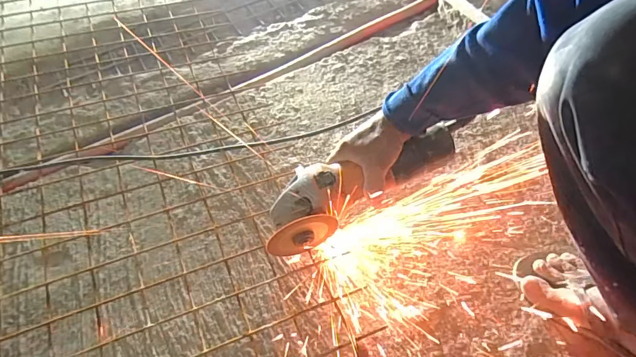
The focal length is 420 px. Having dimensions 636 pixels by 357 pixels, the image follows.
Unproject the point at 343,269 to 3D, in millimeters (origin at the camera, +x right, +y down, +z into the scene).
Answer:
(37, 131, 597)

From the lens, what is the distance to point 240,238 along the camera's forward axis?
64.9 centimetres

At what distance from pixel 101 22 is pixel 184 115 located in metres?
0.314

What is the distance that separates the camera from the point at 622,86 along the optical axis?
0.931 feet

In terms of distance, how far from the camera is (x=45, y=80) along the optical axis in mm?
812

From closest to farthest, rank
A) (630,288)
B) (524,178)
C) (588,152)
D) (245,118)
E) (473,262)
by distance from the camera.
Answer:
(588,152)
(630,288)
(473,262)
(524,178)
(245,118)

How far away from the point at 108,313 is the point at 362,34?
0.727 meters

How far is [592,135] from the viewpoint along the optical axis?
0.299 metres

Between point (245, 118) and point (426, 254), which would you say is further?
point (245, 118)

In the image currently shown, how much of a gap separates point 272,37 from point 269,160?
0.338m

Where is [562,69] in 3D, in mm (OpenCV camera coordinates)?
(187, -83, 317)

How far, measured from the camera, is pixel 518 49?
407 millimetres

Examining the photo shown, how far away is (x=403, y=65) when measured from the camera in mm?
862

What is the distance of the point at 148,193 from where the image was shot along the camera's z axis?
0.703 meters

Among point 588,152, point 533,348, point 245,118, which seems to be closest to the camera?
point 588,152

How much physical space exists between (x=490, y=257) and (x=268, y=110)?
0.466m

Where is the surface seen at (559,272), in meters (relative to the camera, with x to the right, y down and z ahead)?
(0.329, 0.128, 0.566)

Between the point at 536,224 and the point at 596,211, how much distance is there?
290mm

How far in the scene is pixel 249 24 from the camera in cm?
95.2

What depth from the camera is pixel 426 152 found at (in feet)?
1.744

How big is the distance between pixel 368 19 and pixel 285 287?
0.646 m

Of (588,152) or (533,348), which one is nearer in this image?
(588,152)

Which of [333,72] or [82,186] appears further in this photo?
[333,72]
